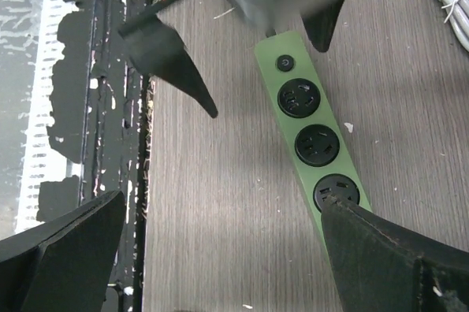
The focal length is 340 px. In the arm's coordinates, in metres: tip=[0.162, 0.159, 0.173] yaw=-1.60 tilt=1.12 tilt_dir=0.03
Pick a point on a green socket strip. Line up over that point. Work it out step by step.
Green socket strip: pixel (303, 113)
Going straight down, the gripper lands at: (243, 222)
Gap right in the picture ≈ 0.054 m
Gap up in the picture ≈ 0.089 m
Picture right, in the arm's axes = (cos(yaw), sin(yaw)) = (cos(-1.60), sin(-1.60)) = (-0.029, -1.000)
Picture up, in the arm's axes = (-sin(yaw), cos(yaw)) = (1.000, -0.029)
Move = gap right · picture right + gap up · picture up = 0.054 · (-0.029, -1.000) + 0.089 · (1.000, -0.029) = (0.087, -0.057) m
Target = tip + move = (0.162, 0.159) + (0.087, -0.057) = (0.249, 0.102) m
Length of the move = √(0.087² + (-0.057)²) = 0.104 m
Lined up to begin with (within 0.02 m)? 0.104 ≥ 0.02, so no
